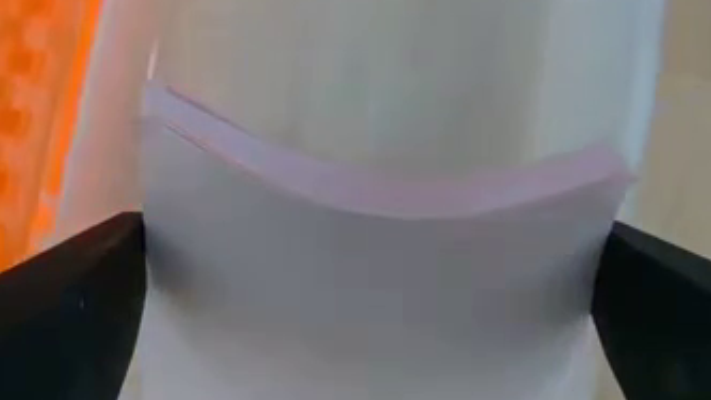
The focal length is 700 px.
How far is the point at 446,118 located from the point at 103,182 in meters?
0.096

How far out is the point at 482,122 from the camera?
20.1 cm

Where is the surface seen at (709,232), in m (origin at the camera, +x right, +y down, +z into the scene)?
(0.103, 0.009, 0.212)

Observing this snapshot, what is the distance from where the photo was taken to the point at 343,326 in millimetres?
103

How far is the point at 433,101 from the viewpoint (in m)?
0.199

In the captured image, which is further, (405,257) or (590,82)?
(590,82)

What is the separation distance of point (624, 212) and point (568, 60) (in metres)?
0.047

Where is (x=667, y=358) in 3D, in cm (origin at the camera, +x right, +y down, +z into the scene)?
(3.8, 1.9, 8.9)

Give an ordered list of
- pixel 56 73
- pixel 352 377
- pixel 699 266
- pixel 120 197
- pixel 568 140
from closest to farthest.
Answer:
pixel 699 266 → pixel 352 377 → pixel 120 197 → pixel 56 73 → pixel 568 140

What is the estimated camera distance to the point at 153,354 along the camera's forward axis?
11.6cm

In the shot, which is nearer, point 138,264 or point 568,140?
point 138,264

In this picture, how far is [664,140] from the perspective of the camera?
0.210 m

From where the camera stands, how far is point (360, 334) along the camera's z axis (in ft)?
0.342

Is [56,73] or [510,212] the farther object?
[56,73]

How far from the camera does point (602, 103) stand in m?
0.206

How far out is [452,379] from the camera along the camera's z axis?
11.1cm

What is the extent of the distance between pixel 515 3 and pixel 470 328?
0.416ft

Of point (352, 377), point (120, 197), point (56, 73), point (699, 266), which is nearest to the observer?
point (699, 266)

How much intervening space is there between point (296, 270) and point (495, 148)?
117 mm

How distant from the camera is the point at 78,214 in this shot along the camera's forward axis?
15.9cm

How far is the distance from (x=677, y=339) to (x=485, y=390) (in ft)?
0.112

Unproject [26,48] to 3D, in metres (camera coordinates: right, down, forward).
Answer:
(-0.091, -0.042, 0.182)
